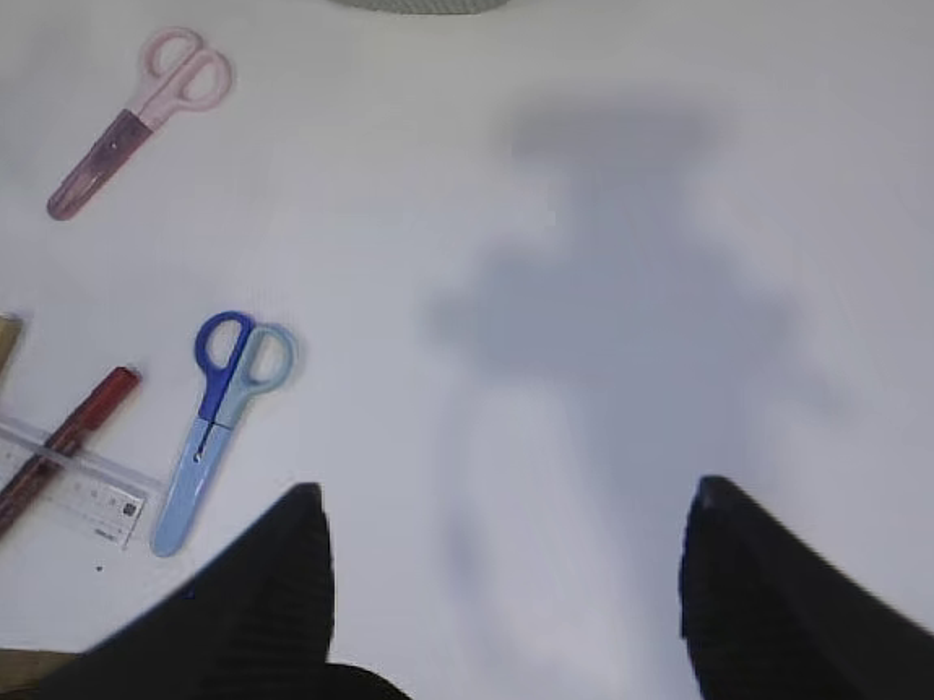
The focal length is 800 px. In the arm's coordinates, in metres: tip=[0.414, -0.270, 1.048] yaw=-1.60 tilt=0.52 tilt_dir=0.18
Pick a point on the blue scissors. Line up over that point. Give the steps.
Blue scissors: pixel (231, 390)
Spot straight below the gripper: (555, 432)
Gap right in the picture ~ -0.159 m
Gap up in the picture ~ 0.020 m
Picture right, in the arm's axes = (cos(yaw), sin(yaw)) = (cos(-1.60), sin(-1.60)) = (-0.029, -1.000)
Picture up, in the arm's axes = (-sin(yaw), cos(yaw)) = (1.000, -0.029)
Move = gap right * picture right + gap up * picture up = -0.159 * (-0.029, -1.000) + 0.020 * (1.000, -0.029) = (0.025, 0.158) m
Goal = tip + move = (0.414, -0.270) + (0.025, 0.158) = (0.439, -0.112) m
Length of the move = sqrt(0.025**2 + 0.158**2) = 0.160 m
Lined up to begin with (within 0.02 m)? 0.160 >= 0.02, so no
